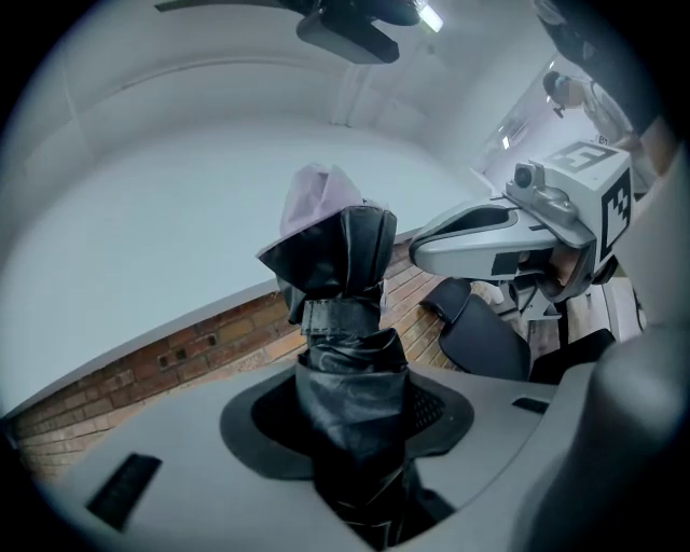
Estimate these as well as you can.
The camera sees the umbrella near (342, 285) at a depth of 0.09m.
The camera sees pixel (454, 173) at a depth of 2.02m.
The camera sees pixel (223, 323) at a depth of 0.46m.
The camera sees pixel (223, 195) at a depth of 0.50m.
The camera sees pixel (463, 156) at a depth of 1.83m.
